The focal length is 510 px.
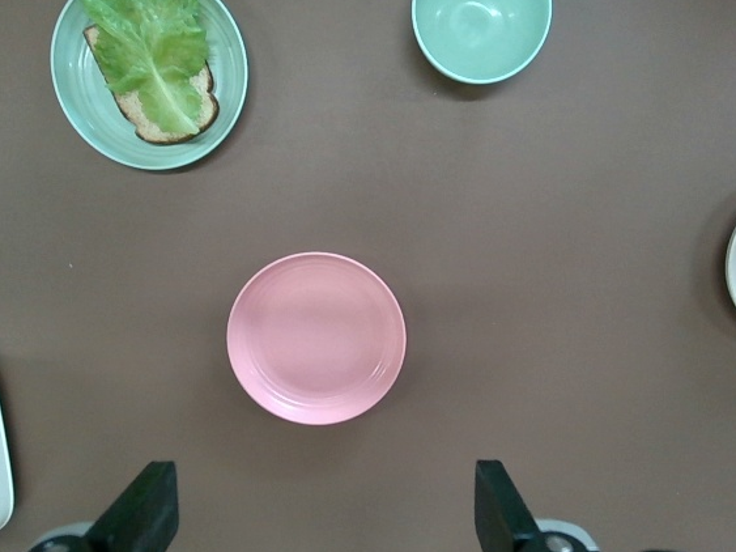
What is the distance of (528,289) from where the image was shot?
22.92 inches

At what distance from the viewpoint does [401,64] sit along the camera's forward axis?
54.1 centimetres

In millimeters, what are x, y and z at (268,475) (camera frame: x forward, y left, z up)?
(610, 121, -242)

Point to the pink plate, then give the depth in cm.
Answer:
[317,335], 58.4 cm

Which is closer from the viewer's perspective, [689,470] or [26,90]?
[26,90]

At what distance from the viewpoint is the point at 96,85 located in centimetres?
52.6

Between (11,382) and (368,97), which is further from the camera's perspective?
(11,382)

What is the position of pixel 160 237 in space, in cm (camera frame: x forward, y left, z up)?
(56.4, 23.3, 4.3)

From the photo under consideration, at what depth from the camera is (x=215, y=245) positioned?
1.860 ft

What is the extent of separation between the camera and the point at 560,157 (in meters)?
0.560

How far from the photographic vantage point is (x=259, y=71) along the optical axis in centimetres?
53.9

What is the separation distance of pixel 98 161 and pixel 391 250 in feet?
1.107

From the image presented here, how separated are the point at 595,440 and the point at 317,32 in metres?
0.567

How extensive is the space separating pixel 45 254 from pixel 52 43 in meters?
0.223

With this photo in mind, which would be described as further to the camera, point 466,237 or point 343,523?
point 343,523

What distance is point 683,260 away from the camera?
58.1 centimetres

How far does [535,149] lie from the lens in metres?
0.558

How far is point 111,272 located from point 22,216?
0.375 feet
